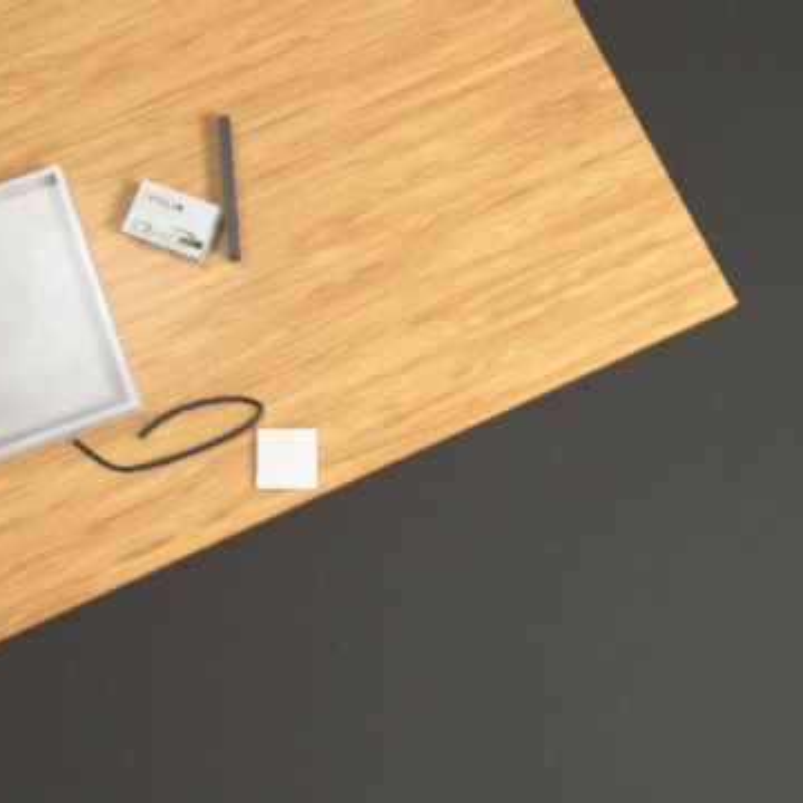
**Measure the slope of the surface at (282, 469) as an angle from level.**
Approximately 0 degrees

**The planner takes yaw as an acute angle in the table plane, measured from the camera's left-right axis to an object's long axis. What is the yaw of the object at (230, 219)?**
Approximately 84 degrees

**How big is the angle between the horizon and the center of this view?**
Approximately 79 degrees

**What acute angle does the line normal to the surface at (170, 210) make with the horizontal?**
Approximately 88 degrees

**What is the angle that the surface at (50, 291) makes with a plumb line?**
Approximately 90 degrees

